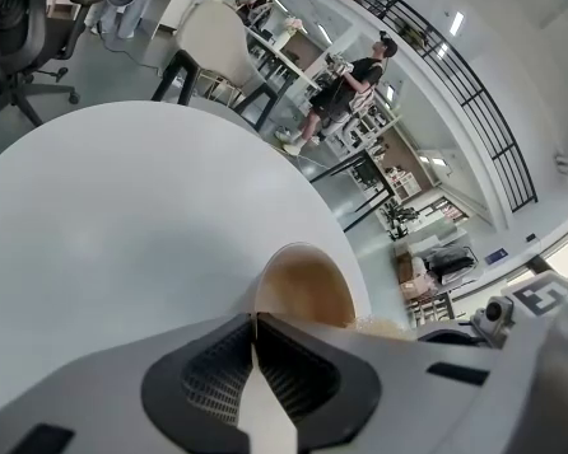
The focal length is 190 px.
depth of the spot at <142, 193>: 0.12 m
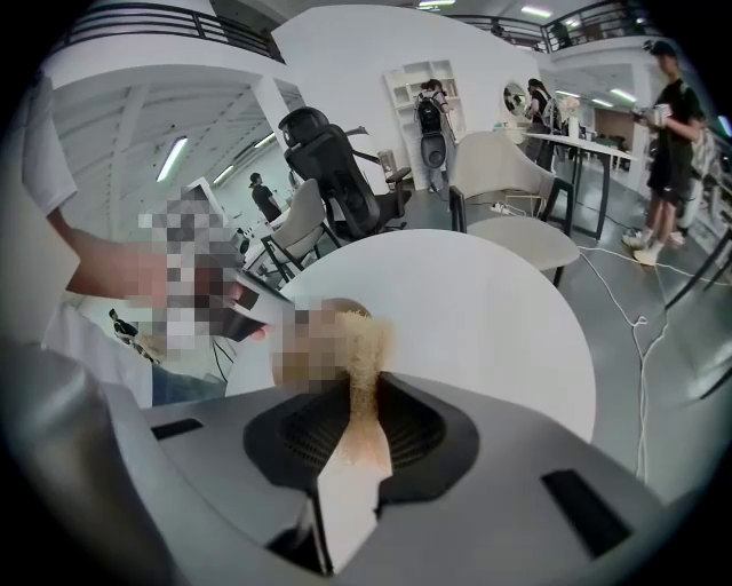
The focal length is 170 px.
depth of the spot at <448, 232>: 0.28 m
